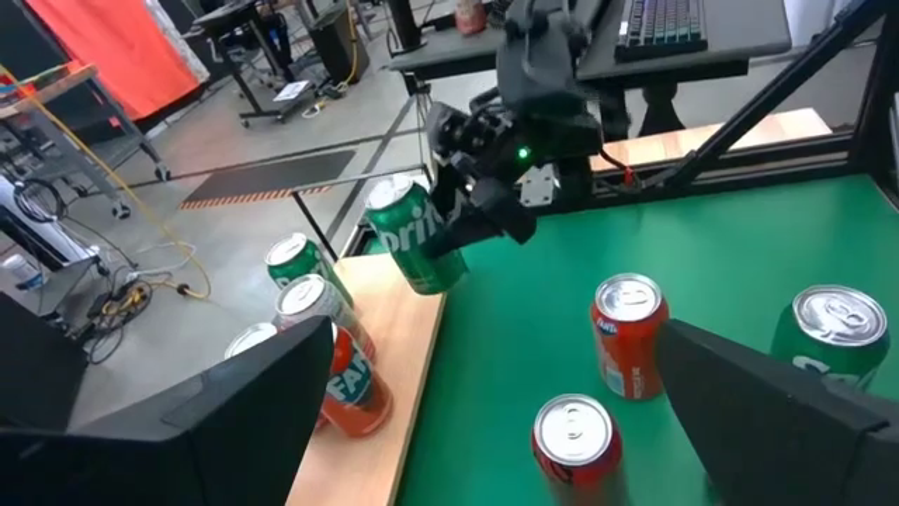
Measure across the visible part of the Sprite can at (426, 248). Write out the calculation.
True span ≈ 12.9 cm
Edge pixels: (381, 181), (451, 286)
Span in pixels = sqrt((451 - 381)^2 + (286 - 181)^2) = 126 px
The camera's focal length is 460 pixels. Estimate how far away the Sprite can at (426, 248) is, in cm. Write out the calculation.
Distance from the camera = focal length * true span / span in pixels = 460 * 12.9 / 126 = 47.1 cm
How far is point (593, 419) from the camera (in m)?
0.323
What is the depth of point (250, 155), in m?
3.710
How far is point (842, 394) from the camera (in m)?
0.068
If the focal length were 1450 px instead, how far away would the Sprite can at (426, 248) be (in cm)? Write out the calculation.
Distance from the camera = focal length * true span / span in pixels = 1450 * 12.9 / 126 = 148.5 cm
